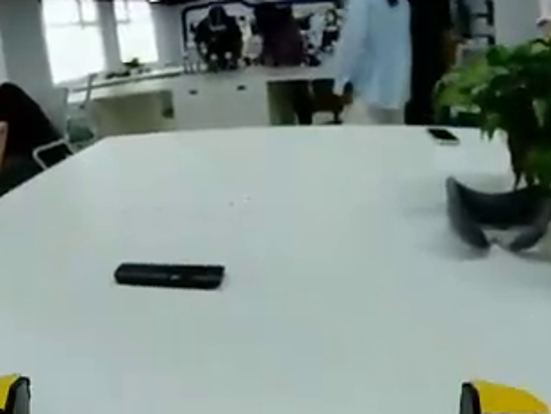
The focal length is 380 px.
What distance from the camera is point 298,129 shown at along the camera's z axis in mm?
1117

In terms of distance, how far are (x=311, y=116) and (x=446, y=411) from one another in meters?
3.093

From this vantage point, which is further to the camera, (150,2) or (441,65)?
(150,2)

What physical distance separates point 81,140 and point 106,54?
269.1 cm

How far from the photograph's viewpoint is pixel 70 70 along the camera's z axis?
3.857m

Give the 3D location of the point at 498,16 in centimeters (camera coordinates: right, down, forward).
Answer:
(202.1, -165.1, 260.4)

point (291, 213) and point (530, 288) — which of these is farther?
point (291, 213)

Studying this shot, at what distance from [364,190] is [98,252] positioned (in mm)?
477

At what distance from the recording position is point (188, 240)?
564 mm

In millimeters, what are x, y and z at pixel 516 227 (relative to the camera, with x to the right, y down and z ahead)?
(349, 30, 464)

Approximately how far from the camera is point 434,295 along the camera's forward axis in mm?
409

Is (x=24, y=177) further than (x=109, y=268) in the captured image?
Yes

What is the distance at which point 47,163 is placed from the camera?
6.486 feet

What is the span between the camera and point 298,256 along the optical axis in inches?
20.00

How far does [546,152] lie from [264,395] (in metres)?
0.463

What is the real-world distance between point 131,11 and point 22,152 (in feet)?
11.458

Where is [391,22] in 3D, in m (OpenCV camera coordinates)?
(0.559, -0.855, 1.555)

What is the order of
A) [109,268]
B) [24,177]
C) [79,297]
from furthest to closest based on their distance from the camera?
[24,177] → [109,268] → [79,297]

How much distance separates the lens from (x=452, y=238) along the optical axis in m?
0.515

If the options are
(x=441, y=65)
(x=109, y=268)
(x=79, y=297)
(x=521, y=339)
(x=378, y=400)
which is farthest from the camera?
(x=441, y=65)

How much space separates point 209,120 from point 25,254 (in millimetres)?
2374

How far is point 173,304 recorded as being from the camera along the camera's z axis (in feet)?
1.399

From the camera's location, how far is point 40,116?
1947mm
